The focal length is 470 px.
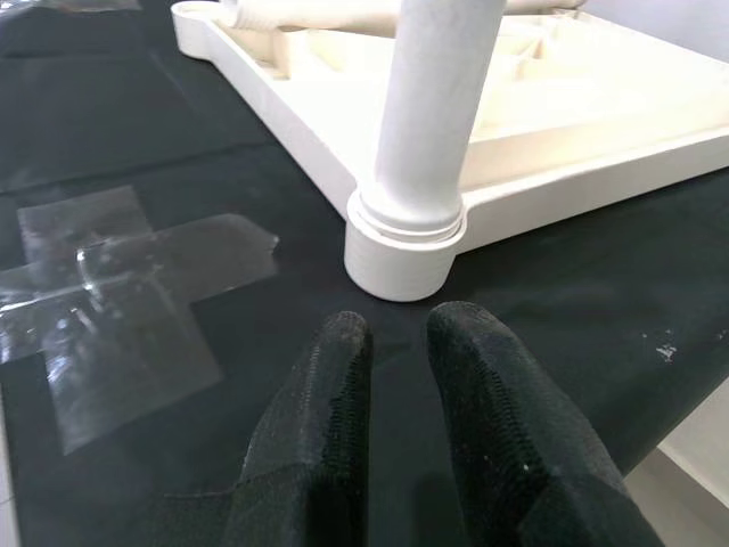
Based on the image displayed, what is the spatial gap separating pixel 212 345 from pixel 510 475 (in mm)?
146

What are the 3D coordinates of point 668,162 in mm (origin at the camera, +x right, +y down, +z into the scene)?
(181, -65, 286)

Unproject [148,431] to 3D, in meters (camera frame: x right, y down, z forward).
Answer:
(-0.074, 0.054, 0.153)

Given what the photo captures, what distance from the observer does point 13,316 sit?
178mm

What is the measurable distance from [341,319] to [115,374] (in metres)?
0.121

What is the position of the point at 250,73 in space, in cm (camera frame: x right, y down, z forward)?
(-7.9, -12.5, 29.8)

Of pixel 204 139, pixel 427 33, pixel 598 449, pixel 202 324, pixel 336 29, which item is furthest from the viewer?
pixel 336 29

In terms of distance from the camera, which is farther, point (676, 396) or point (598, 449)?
point (676, 396)

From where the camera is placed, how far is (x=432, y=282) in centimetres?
20.0

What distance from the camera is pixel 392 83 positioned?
150 mm

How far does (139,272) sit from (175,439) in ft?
0.279

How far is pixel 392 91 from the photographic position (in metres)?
0.151

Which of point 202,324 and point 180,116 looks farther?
point 180,116

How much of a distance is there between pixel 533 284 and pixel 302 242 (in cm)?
11.6

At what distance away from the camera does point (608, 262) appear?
0.252m

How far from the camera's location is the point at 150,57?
38.1 centimetres

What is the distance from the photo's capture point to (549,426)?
0.062m

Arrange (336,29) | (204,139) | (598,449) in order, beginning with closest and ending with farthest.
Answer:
(598,449)
(204,139)
(336,29)

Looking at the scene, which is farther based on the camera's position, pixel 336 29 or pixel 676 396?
pixel 336 29

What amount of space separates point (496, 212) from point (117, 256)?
0.176 m

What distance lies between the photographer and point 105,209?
9.21 inches

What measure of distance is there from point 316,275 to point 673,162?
0.235 metres

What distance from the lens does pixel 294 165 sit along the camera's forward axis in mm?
284
